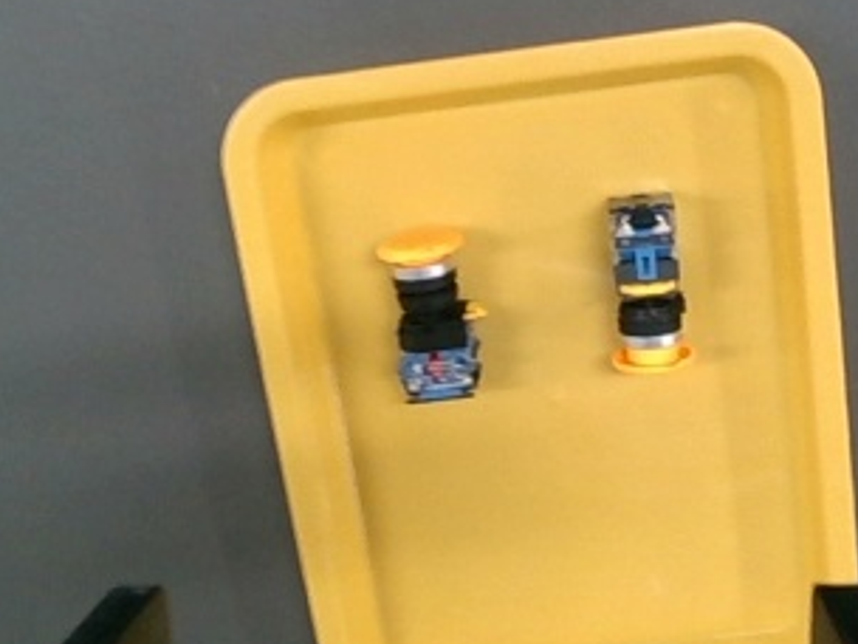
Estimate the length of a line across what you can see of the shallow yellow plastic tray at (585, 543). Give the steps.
Physical size ≈ 26.4 cm
Edges: (274, 423), (840, 353)
Apparent size = √((840 − 274)² + (423 − 353)²) = 570 px
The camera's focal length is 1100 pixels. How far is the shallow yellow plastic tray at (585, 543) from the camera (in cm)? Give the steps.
Depth = focal length × physical size ÷ apparent size = 1100 × 26.4 ÷ 570 = 50.9 cm
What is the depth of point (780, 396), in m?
0.532
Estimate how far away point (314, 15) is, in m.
0.501
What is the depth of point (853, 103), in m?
0.500
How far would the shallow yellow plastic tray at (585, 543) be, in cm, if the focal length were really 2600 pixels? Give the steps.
Depth = focal length × physical size ÷ apparent size = 2600 × 26.4 ÷ 570 = 120.4 cm
